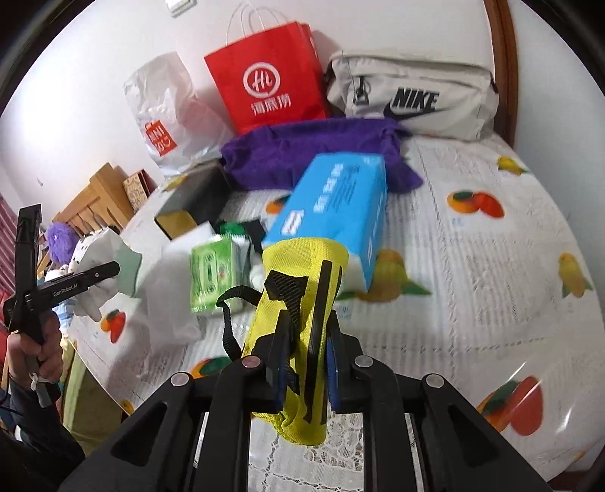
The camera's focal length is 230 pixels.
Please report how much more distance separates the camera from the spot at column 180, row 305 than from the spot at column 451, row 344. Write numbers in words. Ten centimetres.
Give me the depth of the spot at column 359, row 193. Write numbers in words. Twenty centimetres.
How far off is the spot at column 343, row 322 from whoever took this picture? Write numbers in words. Nineteen centimetres.
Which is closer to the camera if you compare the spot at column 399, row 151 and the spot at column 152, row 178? The spot at column 399, row 151.
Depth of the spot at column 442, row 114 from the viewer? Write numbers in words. Thirty-two centimetres.
